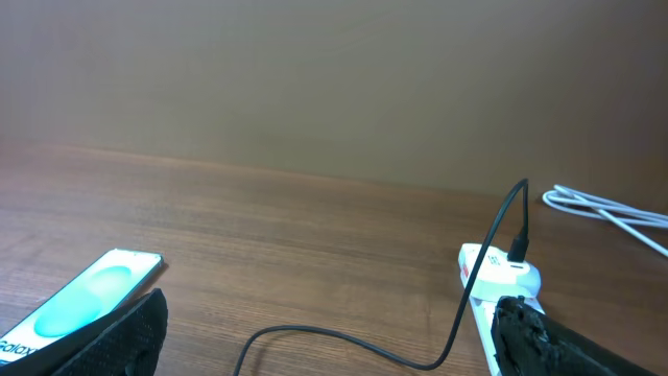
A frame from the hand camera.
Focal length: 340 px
Operator: right of the claw: the phone located at (x=105, y=285)?
Options: No | Yes
Robot: No
Operator: Estimate how much forward motion is left before the fingertips draw even with the phone located at (x=105, y=285).
Options: 489 mm | 193 mm | 307 mm | 121 mm
Robot: 193 mm
